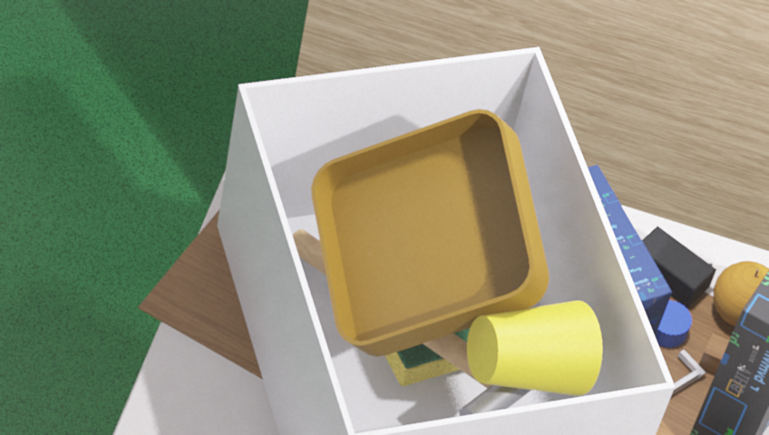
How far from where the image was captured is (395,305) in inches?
100.19

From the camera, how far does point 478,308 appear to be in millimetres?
2469

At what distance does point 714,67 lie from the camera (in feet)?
9.894

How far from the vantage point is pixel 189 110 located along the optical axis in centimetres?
370.4

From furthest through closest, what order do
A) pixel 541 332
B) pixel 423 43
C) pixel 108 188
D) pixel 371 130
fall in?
1. pixel 108 188
2. pixel 423 43
3. pixel 371 130
4. pixel 541 332

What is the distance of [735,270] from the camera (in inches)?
106.55

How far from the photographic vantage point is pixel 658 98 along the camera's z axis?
3078 mm

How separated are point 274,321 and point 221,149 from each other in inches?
45.30

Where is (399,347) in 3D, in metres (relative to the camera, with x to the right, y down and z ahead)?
(0.014, 0.121, 2.524)

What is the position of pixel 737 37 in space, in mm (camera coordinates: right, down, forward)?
(386, -196, 2970)

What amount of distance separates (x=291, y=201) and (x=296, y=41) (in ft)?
3.658

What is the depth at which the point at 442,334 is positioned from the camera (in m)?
2.514

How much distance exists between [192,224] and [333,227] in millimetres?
1017

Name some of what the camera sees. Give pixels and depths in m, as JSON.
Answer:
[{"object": "cup", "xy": [538, 349], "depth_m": 2.461}]

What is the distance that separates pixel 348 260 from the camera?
2.580 metres

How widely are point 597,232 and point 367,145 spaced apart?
0.891 ft

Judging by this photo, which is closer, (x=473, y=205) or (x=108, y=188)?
(x=473, y=205)
